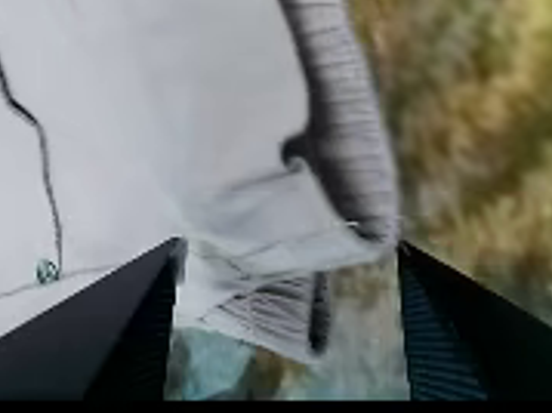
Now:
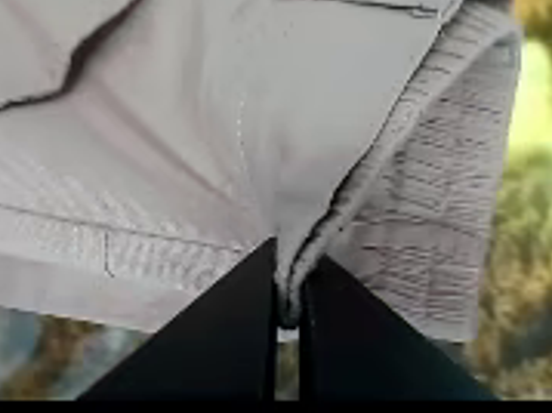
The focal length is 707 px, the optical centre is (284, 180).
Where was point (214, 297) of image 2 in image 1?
on the gripper
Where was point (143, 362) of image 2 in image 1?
on the gripper
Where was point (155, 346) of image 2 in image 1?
on the gripper
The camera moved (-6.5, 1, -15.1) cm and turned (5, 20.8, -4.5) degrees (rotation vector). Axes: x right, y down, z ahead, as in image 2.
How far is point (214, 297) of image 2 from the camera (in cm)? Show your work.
Match in image 1: it moves with the camera, so can't triangulate
Depth by eye ≈ 13.7 cm
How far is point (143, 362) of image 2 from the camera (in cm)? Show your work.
Match in image 1: it moves with the camera, so can't triangulate
Depth by eye ≈ 11.3 cm
